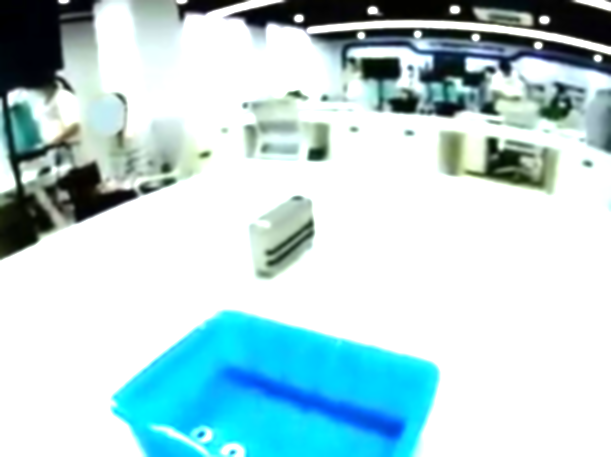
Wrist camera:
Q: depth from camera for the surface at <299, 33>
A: Approximately 638.1 centimetres
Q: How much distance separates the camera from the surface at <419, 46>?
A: Approximately 548.9 centimetres
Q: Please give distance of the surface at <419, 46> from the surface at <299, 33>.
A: Approximately 205.8 centimetres
